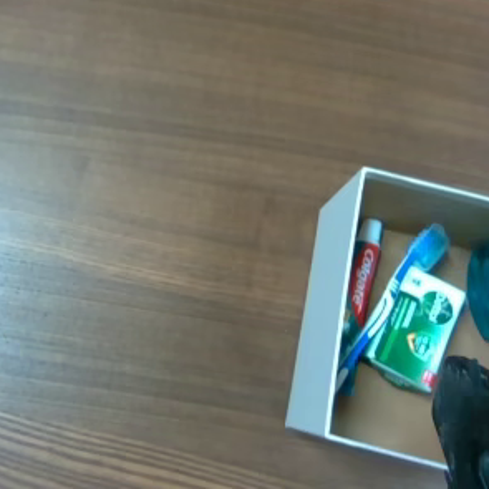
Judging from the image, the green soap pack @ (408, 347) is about 0.09 m long.
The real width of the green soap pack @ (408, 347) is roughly 0.05 m.
